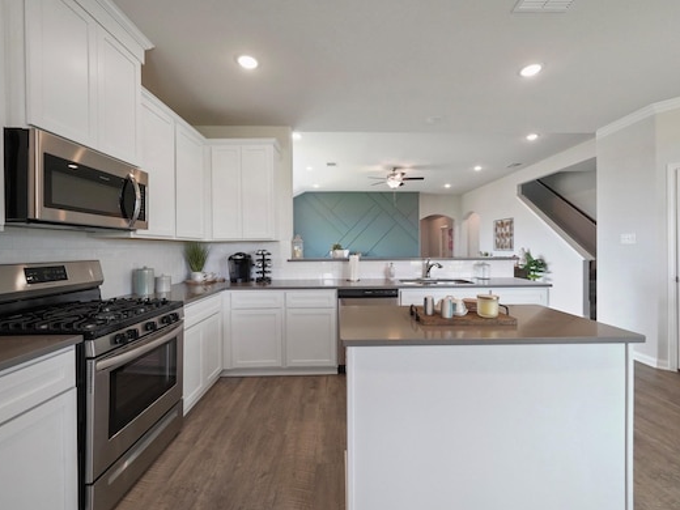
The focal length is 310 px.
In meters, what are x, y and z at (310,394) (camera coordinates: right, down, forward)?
(-0.24, 1.17, 2.68)

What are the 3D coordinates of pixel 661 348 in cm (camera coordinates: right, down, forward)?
(326, 95, 313)

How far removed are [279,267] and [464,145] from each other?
3436 mm

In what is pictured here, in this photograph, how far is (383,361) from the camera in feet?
4.17

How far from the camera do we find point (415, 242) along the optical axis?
9.01m

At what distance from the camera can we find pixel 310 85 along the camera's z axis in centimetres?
266

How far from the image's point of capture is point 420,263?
367 centimetres

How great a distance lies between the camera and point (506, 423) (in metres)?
1.28

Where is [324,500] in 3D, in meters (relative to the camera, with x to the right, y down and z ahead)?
(-0.07, 1.22, 1.59)

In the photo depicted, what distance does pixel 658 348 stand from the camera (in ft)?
10.3

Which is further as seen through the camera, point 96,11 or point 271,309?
point 271,309

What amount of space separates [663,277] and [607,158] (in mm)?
1506

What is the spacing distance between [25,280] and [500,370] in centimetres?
227

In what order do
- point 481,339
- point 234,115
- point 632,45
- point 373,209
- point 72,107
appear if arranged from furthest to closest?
point 373,209 > point 234,115 > point 632,45 > point 72,107 > point 481,339

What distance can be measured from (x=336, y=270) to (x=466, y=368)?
8.03 ft

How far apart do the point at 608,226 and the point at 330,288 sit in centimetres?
346

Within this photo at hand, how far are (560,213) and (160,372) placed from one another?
7.25m

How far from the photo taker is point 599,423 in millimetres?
1285

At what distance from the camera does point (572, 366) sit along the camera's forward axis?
4.19ft

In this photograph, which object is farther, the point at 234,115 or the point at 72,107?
the point at 234,115

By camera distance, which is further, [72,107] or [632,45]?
[632,45]

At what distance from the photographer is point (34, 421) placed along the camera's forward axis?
1.16 meters

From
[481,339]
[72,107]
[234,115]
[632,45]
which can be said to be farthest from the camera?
[234,115]
